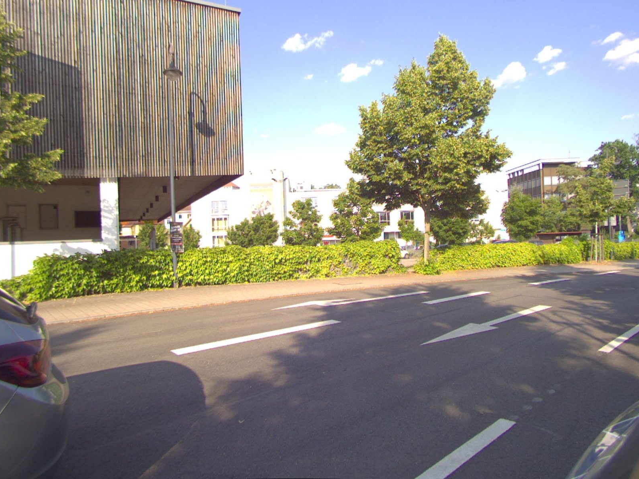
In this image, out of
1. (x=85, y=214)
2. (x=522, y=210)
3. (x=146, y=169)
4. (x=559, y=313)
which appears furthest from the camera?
(x=522, y=210)

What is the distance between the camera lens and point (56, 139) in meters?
10.8

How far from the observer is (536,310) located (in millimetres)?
8304

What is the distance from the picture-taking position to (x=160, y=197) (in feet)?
73.9

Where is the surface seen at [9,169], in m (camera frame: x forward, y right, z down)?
(6.82, -5.58, -1.21)

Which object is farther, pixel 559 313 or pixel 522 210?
pixel 522 210

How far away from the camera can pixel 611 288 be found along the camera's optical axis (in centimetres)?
1179

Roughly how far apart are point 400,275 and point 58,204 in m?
14.3

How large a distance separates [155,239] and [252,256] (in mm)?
61779

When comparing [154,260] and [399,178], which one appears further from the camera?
[399,178]

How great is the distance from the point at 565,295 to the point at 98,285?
39.0 feet

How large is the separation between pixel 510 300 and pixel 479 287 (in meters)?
2.45

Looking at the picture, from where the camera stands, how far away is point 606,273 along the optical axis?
16673 mm

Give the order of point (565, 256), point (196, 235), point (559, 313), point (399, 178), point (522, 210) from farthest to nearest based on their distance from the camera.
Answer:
point (196, 235)
point (522, 210)
point (565, 256)
point (399, 178)
point (559, 313)

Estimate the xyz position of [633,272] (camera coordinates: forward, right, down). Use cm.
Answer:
(1719, 1295, 130)

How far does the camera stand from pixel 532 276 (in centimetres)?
1509

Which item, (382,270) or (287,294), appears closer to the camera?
(287,294)

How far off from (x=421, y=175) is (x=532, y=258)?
25.3 feet

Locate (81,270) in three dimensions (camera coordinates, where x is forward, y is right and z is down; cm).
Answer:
(950, -590, 74)

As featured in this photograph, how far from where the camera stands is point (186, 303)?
8622mm

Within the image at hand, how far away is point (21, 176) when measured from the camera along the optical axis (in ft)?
25.1

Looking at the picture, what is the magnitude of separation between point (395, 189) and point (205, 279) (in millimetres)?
9509

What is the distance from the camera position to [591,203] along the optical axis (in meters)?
23.1
